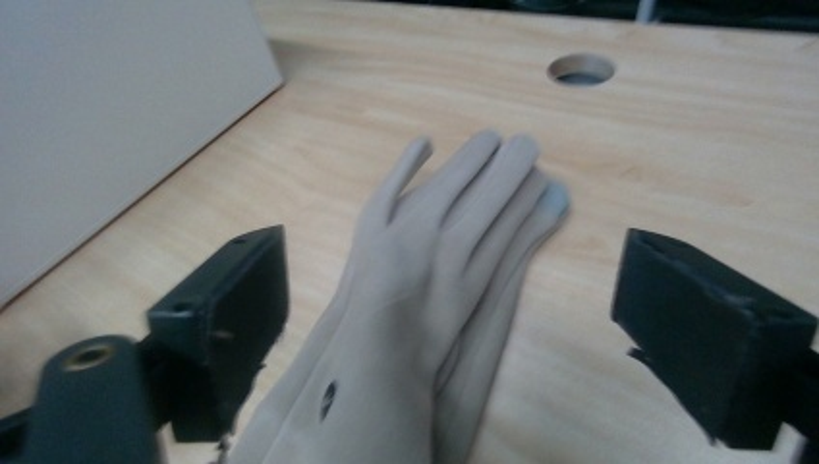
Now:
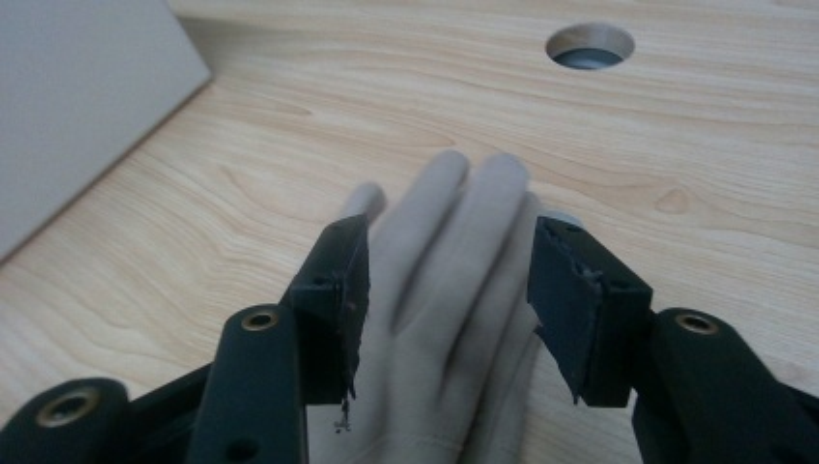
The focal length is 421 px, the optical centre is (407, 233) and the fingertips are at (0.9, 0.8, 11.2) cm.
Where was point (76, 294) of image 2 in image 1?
[188, 229]
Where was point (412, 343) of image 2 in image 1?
[451, 238]
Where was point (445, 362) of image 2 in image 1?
[470, 253]
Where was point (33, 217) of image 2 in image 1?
[153, 176]
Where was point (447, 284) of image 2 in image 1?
[480, 204]
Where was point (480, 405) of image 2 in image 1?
[488, 286]
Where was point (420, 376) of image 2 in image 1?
[453, 258]
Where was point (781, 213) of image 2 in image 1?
[704, 184]
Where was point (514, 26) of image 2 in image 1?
[524, 54]
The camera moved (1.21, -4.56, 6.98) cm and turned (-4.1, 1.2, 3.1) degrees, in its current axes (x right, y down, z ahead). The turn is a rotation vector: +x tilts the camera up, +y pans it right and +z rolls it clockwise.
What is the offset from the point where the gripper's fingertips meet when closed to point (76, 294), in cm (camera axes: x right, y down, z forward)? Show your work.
In image 1: (188, 229)
Lens distortion: small
Without the rotation = (188, 229) rotated by (4.1, -1.2, -3.1) degrees = (175, 211)
Disparity in x = 175 - 76 = 99 px
Pixels from centre = 175 - 407 = -232 px
Depth = (focal length * move right - pixels from centre * move ahead) / disparity = (421 * 1.21 - (-232) * 6.98) / 99 = (509.41 - (-1619.36)) / 99 = 2128.77 / 99 = 21.5 cm
Right of the camera: about -17.1 cm
Down from the camera: about 3.2 cm
From the fingertips = (right, down, depth) - fingertips = (-17.1, 3.2, 21.5) - (0.9, 0.8, 11.2) = (-18.0, 2.4, 10.3) cm
Between the fingers? no
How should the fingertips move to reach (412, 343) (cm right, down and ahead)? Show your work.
In image 1: (451, 238)
Lens distortion: small
Without the rotation = (451, 238) rotated by (4.1, -1.2, -3.1) degrees = (442, 206)
Disparity in y = 206 - 343 = -137 px
Pixels from centre = 206 - 233 = -27 px
Depth = (focal length * move down - pixels from centre * move ahead) / disparity = (421 * (-4.56) - (-27) * 6.98) / (-137) = (-1919.76 - (-188.46)) / (-137) = -1731.3 / (-137) = 12.6 cm
Right of the camera = (x - centre x) * depth / focal length = (412 - 407) * 12.6 / 421 = 0.1 cm
Down from the camera = (y - centre y) * depth / focal length = (343 - 233) * 12.6 / 421 = 3.3 cm
From the fingertips = (right, down, depth) - fingertips = (0.1, 3.3, 12.6) - (0.9, 0.8, 11.2) = (-0.8, 2.5, 1.4) cm
Between the fingers? no
